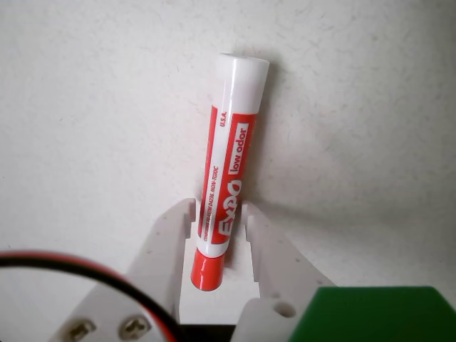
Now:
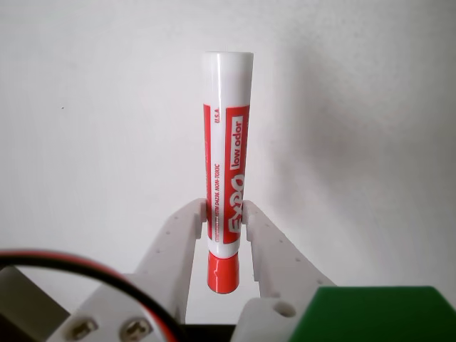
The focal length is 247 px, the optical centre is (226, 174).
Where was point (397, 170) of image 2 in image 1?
[440, 229]
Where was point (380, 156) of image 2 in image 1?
[415, 212]
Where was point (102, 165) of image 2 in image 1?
[32, 232]
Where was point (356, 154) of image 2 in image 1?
[380, 210]
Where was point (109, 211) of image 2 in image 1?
[55, 284]
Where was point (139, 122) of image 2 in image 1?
[66, 179]
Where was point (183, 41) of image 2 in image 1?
[104, 65]
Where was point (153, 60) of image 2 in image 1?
[67, 95]
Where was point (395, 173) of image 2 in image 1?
[437, 233]
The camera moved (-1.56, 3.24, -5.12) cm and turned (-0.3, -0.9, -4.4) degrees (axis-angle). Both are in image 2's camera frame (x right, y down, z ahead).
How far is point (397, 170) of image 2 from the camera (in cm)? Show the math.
In image 1: (440, 229)
Lens distortion: small
Without the rotation = (440, 229) rotated by (0.3, 0.9, 4.4) degrees = (442, 245)
Disparity in y = 245 - 170 = 75 px
Pixels from centre = 245 - 174 = 71 px
Depth = (focal length · move down - pixels from centre · move ahead) / disparity = (247 · 3.24 - 71 · (-5.12)) / 75 = (800.28 - (-363.52)) / 75 = 1163.8 / 75 = 15.5 cm
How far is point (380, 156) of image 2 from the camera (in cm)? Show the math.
In image 1: (415, 212)
Lens distortion: small
Without the rotation = (415, 212) rotated by (0.3, 0.9, 4.4) degrees = (418, 226)
Disparity in y = 226 - 156 = 70 px
Pixels from centre = 226 - 174 = 52 px
Depth = (focal length · move down - pixels from centre · move ahead) / disparity = (247 · 3.24 - 52 · (-5.12)) / 70 = (800.28 - (-266.24)) / 70 = 1066.52 / 70 = 15.2 cm
